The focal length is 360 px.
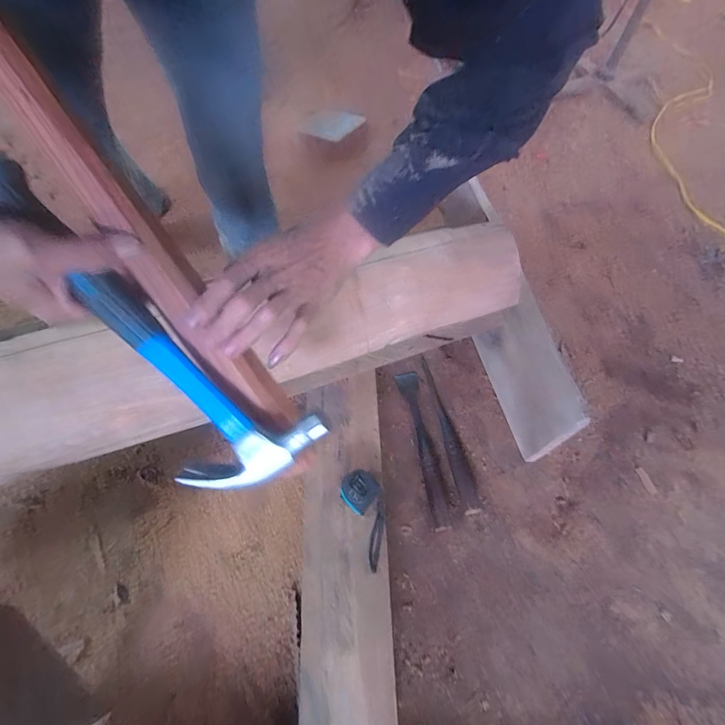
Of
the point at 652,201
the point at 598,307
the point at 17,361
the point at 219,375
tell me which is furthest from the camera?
the point at 652,201

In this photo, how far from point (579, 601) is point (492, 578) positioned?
6.26 inches

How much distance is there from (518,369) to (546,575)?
395 mm

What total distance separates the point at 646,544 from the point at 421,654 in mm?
489

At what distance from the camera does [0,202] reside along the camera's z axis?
0.856 feet

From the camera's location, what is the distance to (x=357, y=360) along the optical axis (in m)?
0.67

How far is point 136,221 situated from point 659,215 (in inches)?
55.82

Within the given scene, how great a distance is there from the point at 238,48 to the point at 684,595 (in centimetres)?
115.3

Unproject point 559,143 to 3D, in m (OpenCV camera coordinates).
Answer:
(0.688, -0.763, 1.260)

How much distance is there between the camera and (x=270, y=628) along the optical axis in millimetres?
664

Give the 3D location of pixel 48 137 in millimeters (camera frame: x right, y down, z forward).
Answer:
(-225, -161, 258)

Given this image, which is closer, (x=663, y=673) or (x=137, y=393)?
(x=137, y=393)

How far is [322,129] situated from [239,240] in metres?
0.94

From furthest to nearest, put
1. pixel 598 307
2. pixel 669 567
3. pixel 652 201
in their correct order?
1. pixel 652 201
2. pixel 598 307
3. pixel 669 567

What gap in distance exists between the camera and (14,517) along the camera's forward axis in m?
0.75

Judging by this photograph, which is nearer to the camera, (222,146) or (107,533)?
(222,146)

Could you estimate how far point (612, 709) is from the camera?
23.76 inches

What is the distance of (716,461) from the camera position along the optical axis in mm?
781

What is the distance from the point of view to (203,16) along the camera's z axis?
1.421 ft

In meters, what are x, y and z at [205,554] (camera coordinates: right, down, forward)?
(-0.313, 0.381, 0.718)

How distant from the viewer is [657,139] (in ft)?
4.23

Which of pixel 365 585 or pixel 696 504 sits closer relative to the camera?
pixel 365 585

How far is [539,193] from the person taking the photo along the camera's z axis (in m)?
1.19
